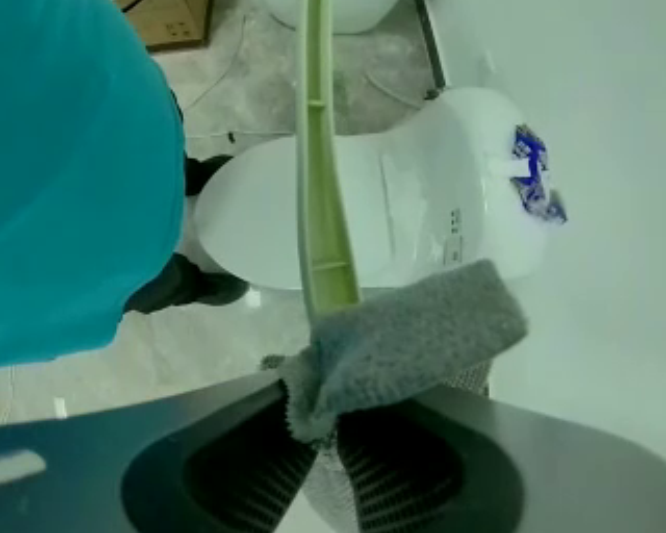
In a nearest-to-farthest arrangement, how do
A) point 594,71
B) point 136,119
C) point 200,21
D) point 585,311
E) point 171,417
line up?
1. point 171,417
2. point 136,119
3. point 594,71
4. point 585,311
5. point 200,21

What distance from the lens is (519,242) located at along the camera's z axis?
513mm

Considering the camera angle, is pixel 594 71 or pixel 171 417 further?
pixel 594 71

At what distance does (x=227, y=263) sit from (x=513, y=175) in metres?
0.608

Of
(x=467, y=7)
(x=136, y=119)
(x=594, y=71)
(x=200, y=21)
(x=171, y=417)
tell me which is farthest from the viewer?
(x=200, y=21)

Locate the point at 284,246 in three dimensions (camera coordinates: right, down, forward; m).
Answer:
(-0.109, -0.043, 0.698)

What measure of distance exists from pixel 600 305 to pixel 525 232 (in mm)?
265

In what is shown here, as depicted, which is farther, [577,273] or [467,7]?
[467,7]

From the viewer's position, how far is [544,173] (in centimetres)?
47.3

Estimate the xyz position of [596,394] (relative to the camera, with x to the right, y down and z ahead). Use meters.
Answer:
(0.564, 0.301, 0.561)

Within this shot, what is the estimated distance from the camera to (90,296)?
266 mm

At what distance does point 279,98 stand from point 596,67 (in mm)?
1061

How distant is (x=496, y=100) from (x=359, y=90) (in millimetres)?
794

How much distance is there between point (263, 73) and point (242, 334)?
1042 millimetres

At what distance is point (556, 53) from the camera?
51.2cm

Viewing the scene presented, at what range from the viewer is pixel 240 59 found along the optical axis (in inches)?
44.66

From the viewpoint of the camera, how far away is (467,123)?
51.2 centimetres

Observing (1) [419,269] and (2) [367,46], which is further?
(2) [367,46]

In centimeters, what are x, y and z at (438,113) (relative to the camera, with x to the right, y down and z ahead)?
(21.6, -30.7, 57.1)

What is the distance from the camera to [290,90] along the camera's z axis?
1131 mm

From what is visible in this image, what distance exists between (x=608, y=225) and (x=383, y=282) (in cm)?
49.8

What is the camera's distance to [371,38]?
116.5 centimetres

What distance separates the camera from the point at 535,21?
1.764 ft
